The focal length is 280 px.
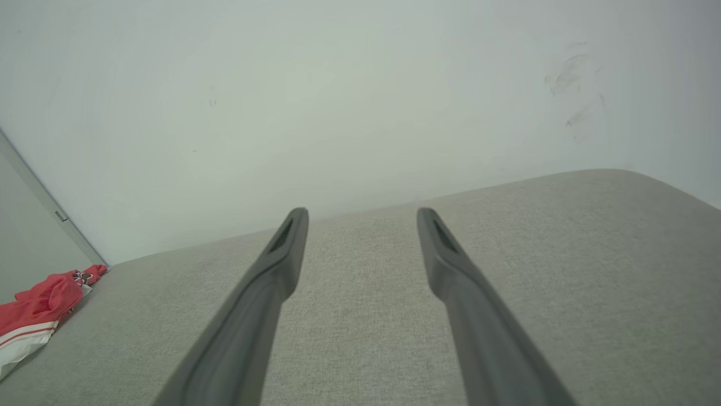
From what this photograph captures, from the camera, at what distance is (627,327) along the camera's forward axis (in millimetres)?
201

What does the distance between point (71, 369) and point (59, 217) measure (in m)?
0.764

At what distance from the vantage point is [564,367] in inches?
7.50

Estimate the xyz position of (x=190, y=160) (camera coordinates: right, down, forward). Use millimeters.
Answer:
(-429, -104, 693)

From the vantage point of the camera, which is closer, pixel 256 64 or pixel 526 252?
pixel 526 252

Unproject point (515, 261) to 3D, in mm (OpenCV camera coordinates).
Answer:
(165, 64, 289)

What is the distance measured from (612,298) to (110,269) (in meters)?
0.864

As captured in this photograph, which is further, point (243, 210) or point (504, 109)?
point (243, 210)

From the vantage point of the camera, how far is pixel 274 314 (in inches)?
3.04

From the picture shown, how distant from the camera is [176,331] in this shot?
33.0cm

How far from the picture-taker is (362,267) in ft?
1.125

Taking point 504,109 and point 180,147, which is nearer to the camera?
point 504,109

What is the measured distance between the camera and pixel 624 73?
505mm

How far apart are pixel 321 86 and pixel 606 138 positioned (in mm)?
614

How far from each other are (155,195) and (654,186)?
1046 mm

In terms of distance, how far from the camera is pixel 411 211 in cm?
44.7

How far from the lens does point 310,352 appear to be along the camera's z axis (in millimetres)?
256

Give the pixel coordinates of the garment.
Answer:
(39,305)
